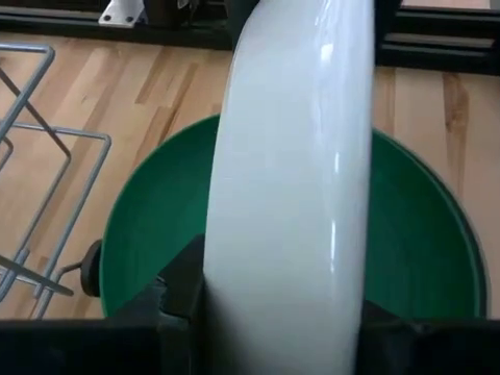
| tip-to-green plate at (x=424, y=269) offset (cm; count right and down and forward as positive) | (14.4, 7.5, 10.4) |
